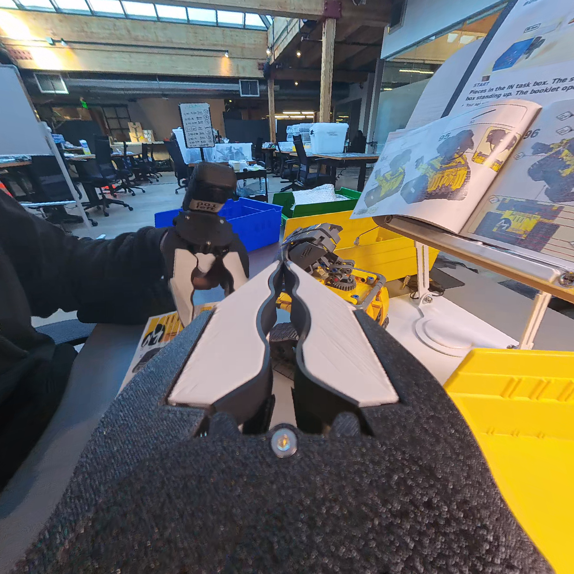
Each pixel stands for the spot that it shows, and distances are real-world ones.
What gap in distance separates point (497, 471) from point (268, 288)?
8.14 inches

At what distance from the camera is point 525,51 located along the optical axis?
243 millimetres

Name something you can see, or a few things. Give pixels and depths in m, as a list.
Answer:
- yellow toy digger (351, 285): 0.280 m

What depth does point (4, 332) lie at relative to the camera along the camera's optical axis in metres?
0.273

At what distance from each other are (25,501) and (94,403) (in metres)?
0.091

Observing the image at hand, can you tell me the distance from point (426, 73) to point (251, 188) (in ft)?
14.667

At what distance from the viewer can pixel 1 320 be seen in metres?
0.273

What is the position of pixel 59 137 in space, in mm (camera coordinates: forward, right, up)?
(4336, -4093, 2699)

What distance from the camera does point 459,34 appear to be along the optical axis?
3787 millimetres

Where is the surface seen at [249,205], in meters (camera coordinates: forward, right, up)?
(0.787, -0.124, 0.265)

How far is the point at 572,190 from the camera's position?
0.192 metres

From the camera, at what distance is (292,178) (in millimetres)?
4447

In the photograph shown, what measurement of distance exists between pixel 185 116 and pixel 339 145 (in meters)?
2.789

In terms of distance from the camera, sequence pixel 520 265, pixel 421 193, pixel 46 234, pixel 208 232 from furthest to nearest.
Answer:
pixel 46 234
pixel 208 232
pixel 421 193
pixel 520 265

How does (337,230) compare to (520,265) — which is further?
(337,230)

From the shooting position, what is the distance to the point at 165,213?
2.179ft

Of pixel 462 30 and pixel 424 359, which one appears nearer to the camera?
pixel 424 359

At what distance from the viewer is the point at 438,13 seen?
3599 mm
